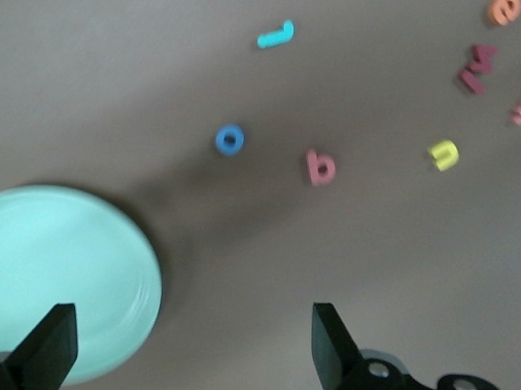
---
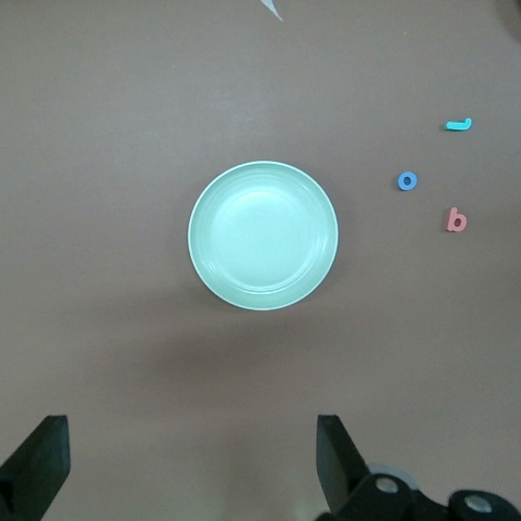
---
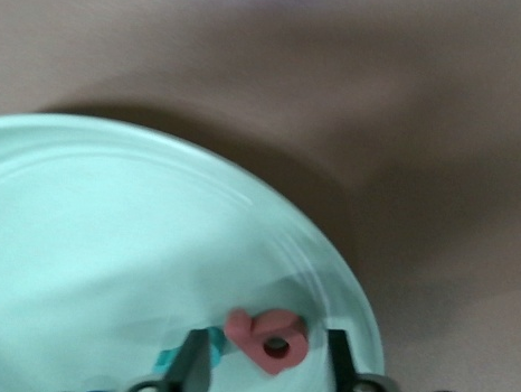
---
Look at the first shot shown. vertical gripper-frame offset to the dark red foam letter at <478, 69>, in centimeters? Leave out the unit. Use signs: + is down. -13.0
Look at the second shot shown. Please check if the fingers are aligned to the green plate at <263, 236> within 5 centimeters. No.
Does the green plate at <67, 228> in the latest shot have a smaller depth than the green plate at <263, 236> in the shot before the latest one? Yes.
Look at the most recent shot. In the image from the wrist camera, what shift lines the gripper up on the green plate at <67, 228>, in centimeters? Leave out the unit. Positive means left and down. 7.2, -4.8
